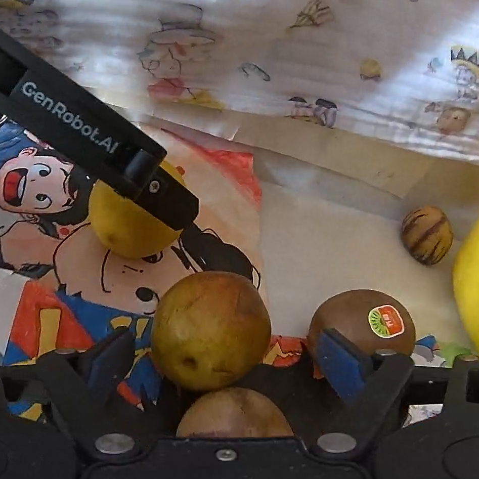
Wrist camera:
Q1. If the picture were rotated 90 degrees to the left, would the yellow-green fruit at x=212, y=320 sit above or below the striped melon?
A1. Below.

Q2. With focus locked on the striped melon, does the yellow-green fruit at x=212, y=320 sit behind the focus or in front of the focus?
A2. In front of the focus.

Q3. If this image were projected onto a thin screen and watched from behind the screen, would the striped melon appear to the left or right of the yellow-green fruit at x=212, y=320?
A3. Left.

Q4. If the striped melon and the yellow-green fruit at x=212, y=320 swapped places, would the striped melon look bigger to the camera afterward?
A4. Yes.

